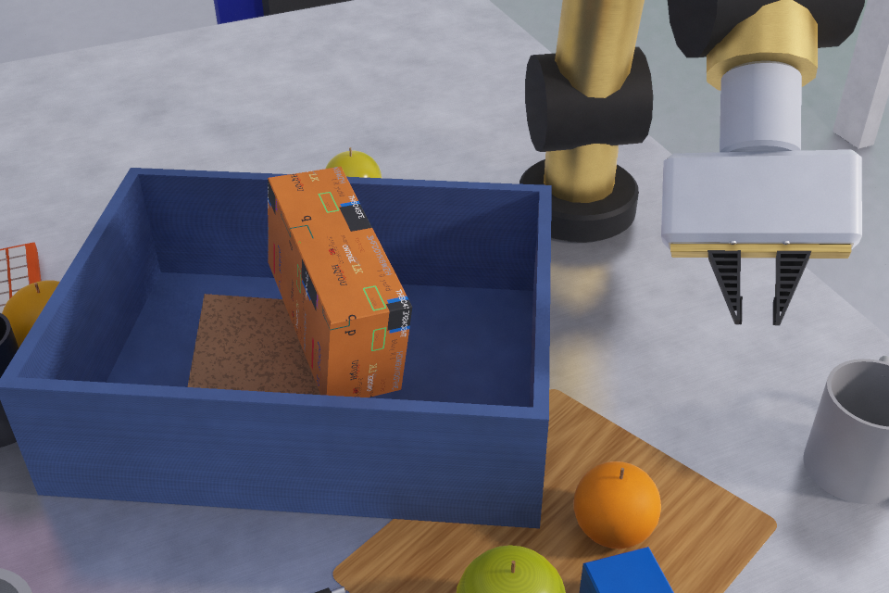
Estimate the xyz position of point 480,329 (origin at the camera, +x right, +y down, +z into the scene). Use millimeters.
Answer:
(34, 31, 959)

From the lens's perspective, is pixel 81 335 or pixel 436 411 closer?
pixel 436 411

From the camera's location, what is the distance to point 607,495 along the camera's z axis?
28.95 inches

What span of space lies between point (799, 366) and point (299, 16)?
94.4 cm

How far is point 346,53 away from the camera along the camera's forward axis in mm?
1427

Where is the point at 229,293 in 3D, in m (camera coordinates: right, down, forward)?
(-0.213, -0.003, 1.004)

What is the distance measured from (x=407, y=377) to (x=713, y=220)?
333 mm

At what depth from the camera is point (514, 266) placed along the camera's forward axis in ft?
3.238

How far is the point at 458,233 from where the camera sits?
38.12 inches

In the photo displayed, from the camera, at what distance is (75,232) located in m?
1.093

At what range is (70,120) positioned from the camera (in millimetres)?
1282

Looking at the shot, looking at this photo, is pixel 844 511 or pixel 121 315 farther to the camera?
pixel 121 315

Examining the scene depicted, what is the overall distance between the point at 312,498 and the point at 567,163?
0.454 m

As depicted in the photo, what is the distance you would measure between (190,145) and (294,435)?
1.978 feet

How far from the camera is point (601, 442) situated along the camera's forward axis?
851mm

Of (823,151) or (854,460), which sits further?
(854,460)

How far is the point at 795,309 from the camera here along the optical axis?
0.986 meters
